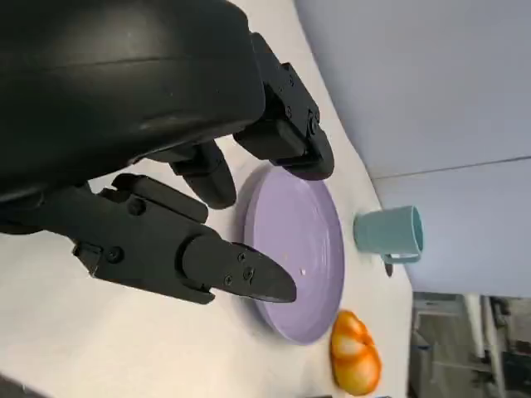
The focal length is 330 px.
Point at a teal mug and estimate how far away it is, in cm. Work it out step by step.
Position in the image: (390, 235)
Edges: (356, 242), (422, 232)
Size in pixels = sqrt((422 - 356)^2 + (242 - 232)^2) = 67 px
True size ≈ 11.1 cm
Depth = focal length * true size / size in pixels = 330 * 11.1 / 67 = 54.7 cm
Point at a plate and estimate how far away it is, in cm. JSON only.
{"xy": [292, 249], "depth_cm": 37.8}
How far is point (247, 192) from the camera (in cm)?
33.9
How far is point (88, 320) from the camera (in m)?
0.191
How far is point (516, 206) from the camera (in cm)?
57.8
